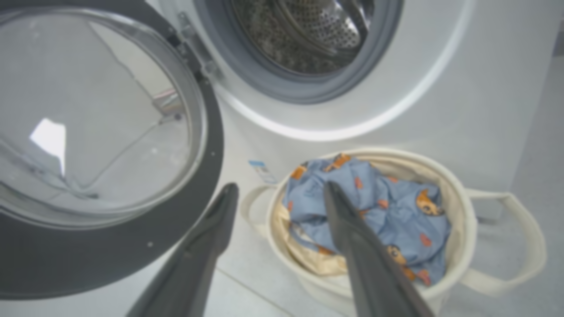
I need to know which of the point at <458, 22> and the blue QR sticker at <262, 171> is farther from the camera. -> the blue QR sticker at <262, 171>
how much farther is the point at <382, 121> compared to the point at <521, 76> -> 138 mm
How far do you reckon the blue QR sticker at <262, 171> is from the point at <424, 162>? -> 478 mm
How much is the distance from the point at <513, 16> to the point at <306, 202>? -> 331 mm
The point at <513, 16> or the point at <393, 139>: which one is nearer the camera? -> the point at <513, 16>
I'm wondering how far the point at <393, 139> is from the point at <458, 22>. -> 192 mm
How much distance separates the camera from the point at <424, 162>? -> 343 mm
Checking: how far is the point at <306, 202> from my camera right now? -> 367 mm
